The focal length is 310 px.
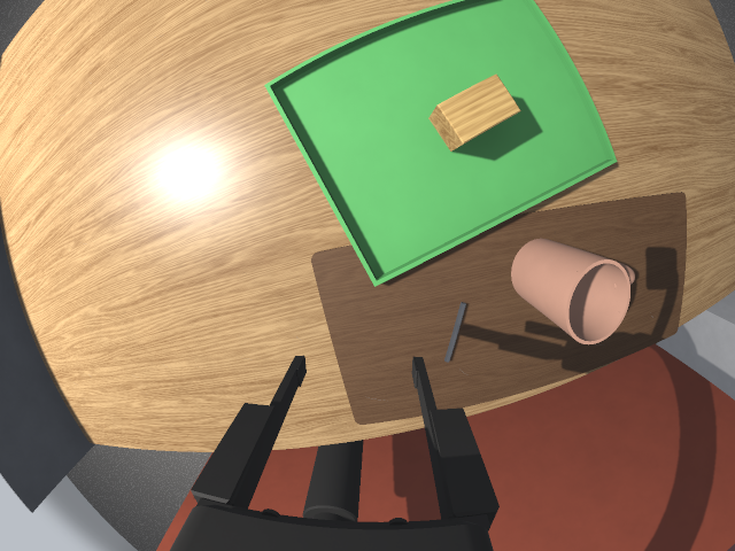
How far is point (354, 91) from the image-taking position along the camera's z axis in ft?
0.870

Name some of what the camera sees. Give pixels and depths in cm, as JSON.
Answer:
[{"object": "mug", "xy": [557, 279], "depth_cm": 21.7}, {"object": "tray", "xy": [403, 155], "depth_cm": 28.0}, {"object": "block", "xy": [473, 111], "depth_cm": 22.3}]

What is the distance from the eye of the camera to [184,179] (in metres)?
0.296

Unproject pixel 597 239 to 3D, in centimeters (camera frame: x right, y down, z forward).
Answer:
(26.5, -4.2, 29.3)

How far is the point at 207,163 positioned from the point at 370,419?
13.78 inches

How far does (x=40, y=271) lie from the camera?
0.334 m

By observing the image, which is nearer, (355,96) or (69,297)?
(355,96)

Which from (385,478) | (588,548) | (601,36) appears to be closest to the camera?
(601,36)

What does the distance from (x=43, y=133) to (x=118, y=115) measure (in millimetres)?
215

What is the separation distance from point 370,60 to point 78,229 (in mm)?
446

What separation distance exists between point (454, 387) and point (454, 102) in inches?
11.75

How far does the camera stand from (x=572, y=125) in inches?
10.26

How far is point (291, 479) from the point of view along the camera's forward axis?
71.3cm

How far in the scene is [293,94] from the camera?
267mm

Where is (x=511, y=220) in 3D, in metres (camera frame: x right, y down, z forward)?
(0.146, -0.055, 0.293)

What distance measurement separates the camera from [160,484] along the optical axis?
66.52 inches

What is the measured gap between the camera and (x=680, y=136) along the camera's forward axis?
249mm

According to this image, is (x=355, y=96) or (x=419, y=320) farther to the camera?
(x=419, y=320)
